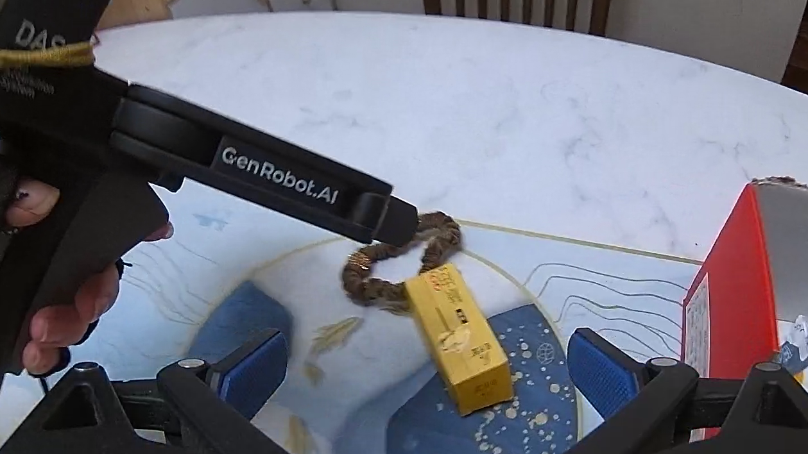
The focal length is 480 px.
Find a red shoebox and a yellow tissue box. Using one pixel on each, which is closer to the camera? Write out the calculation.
Red shoebox: pixel (794, 251), depth: about 21.2 cm
Yellow tissue box: pixel (470, 358), depth: about 23.5 cm
Comparison: 21.2 < 23.5
Closer: red shoebox
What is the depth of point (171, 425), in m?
0.074
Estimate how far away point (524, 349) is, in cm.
26.9
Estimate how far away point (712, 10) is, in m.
0.974
